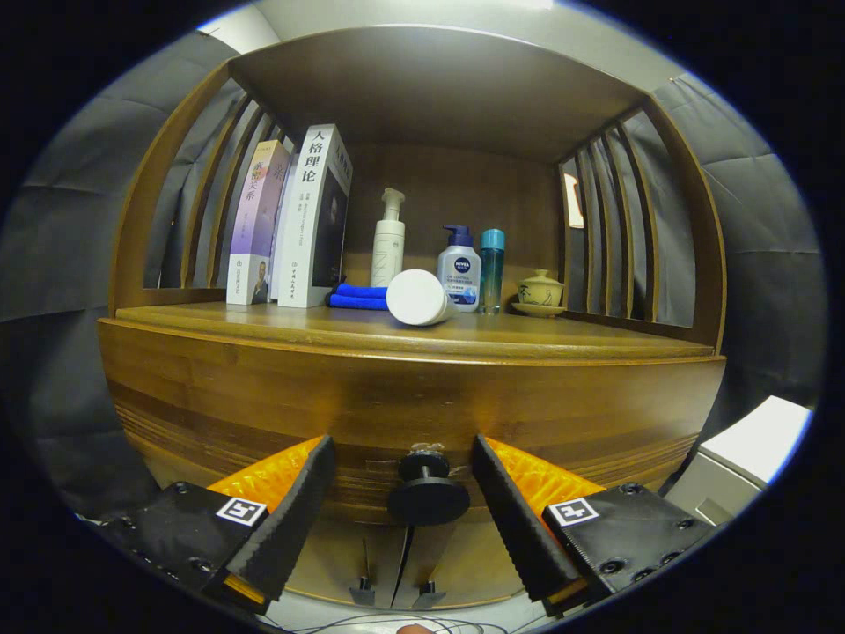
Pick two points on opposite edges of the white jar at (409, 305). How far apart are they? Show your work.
Physical span: about 3.8 cm
Edge pixels: (392, 317), (441, 284)
Span in the image = sqrt((441 - 392)^2 + (317 - 284)^2) = 59 px
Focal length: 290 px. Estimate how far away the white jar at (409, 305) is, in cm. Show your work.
Distance = focal length * physical span / span in the image = 290 * 3.8 / 59 = 18.7 cm
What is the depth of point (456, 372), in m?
0.13
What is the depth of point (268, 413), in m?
0.14
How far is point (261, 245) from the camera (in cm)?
28.9
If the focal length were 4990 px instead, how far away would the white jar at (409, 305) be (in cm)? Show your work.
Distance = focal length * physical span / span in the image = 4990 * 3.8 / 59 = 321.4 cm
